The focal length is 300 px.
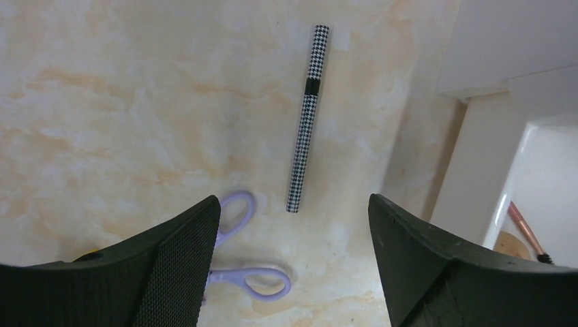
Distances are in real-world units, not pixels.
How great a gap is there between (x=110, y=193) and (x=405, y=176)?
0.734 feet

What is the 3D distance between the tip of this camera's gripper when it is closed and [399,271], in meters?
0.062

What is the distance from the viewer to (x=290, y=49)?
204mm

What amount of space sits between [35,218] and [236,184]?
168mm

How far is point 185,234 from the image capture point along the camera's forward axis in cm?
10.0

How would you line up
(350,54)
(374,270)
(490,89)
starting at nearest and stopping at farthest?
(490,89) → (350,54) → (374,270)

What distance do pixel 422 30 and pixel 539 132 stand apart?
0.103m

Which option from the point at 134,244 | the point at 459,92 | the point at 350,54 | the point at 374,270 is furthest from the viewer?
the point at 374,270

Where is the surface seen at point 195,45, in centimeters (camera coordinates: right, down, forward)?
(-6.9, -8.3, 20.7)

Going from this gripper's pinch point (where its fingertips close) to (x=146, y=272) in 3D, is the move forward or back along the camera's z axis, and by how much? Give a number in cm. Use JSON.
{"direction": "back", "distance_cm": 7.5}

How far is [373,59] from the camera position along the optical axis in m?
0.202

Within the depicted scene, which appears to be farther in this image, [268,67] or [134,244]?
[268,67]

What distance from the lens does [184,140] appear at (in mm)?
218

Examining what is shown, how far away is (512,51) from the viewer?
0.427ft

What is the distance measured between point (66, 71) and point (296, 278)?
232mm

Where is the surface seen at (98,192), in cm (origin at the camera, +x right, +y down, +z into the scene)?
(-15.2, 2.3, 22.7)

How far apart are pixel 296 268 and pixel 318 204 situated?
0.177 ft

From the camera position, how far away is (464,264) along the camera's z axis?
0.065m

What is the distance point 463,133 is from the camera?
7.61 inches

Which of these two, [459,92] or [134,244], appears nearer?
[134,244]

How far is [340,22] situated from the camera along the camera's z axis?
20.0 centimetres

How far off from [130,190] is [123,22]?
123mm

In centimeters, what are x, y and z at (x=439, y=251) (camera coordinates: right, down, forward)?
(3.9, 2.4, 7.8)

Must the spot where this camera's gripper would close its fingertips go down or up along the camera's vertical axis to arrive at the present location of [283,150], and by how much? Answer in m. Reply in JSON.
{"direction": "up", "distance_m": 0.029}

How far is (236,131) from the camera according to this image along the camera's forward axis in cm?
21.5

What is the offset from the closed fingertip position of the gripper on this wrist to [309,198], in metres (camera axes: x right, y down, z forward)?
(0.012, 0.007, 0.070)

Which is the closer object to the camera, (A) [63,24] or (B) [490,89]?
(B) [490,89]
